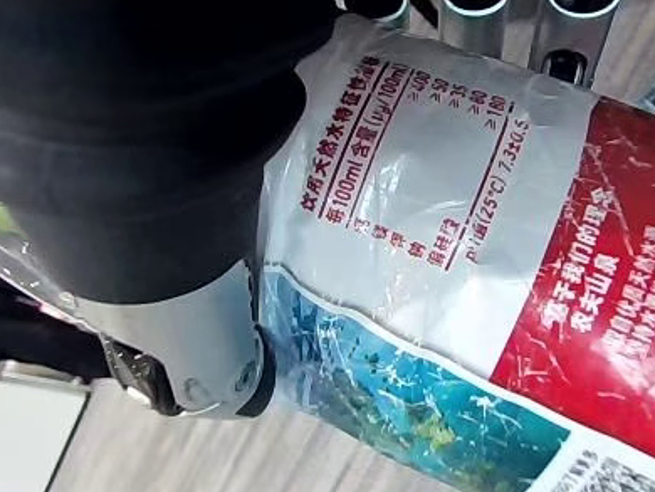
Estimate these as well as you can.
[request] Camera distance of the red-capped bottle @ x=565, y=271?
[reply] 3.0in
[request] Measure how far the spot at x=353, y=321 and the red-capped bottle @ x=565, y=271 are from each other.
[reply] 1.4in
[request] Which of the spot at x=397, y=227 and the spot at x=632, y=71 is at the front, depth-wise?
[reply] the spot at x=397, y=227
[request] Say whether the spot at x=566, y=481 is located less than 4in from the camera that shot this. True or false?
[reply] true
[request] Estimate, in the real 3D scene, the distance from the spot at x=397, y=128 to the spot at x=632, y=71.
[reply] 22.3in
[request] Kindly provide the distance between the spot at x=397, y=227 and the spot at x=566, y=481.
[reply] 1.9in
